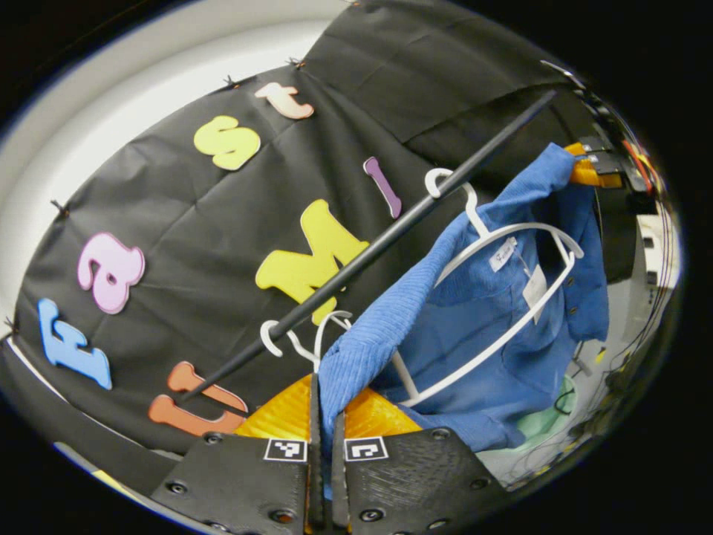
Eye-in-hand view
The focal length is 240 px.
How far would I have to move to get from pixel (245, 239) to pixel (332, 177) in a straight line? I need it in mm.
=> 365 mm.
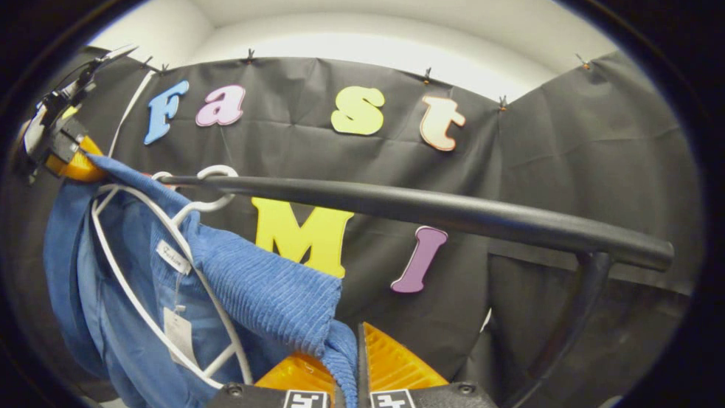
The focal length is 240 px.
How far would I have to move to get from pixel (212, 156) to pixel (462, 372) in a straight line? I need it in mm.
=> 1435 mm.
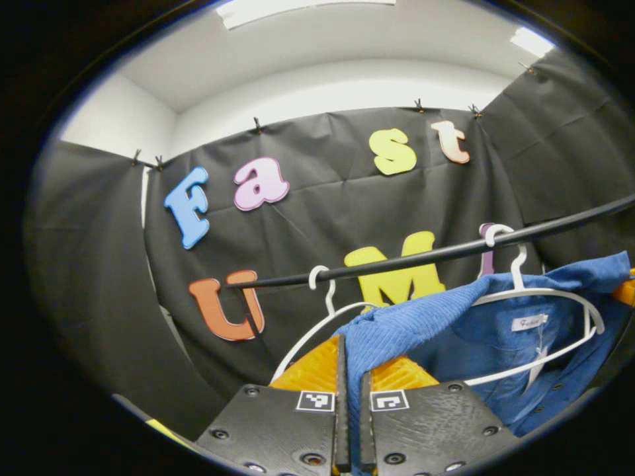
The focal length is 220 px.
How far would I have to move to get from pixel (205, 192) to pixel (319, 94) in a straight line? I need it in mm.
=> 902 mm.
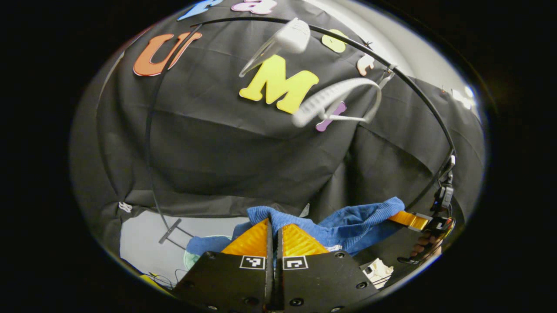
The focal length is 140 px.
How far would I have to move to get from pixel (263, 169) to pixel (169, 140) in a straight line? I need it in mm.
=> 582 mm.
